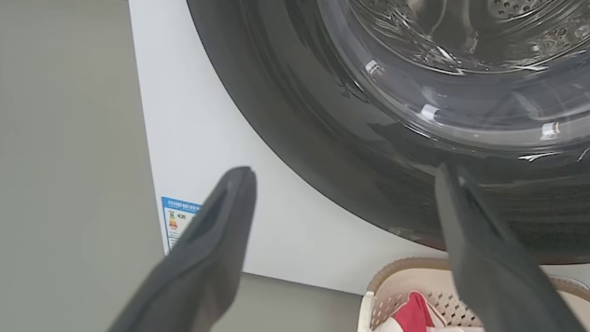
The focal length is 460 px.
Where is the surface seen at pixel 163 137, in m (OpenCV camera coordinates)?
(-0.147, -0.033, 0.533)

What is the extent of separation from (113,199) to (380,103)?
462 millimetres

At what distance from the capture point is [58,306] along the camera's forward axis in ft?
1.937

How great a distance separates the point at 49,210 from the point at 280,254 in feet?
1.120

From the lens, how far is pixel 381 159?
45.1cm

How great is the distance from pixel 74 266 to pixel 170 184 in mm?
178

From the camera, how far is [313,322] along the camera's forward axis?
61.0cm

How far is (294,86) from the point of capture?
42.5cm

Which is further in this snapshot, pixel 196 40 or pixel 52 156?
pixel 52 156

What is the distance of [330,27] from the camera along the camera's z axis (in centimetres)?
41.4

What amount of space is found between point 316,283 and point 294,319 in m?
0.057

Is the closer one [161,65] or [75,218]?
[161,65]

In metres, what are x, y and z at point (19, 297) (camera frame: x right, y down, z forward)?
(-0.326, 0.153, 0.596)

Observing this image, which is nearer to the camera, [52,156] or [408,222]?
[408,222]

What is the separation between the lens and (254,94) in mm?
443

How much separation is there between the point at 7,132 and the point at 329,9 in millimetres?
642

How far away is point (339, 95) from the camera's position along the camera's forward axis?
429 mm

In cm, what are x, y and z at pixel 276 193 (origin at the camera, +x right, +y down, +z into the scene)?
(-2.1, 3.1, 54.7)

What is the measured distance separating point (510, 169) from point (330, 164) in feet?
0.566

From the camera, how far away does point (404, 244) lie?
554mm

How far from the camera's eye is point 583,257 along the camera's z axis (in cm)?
39.6
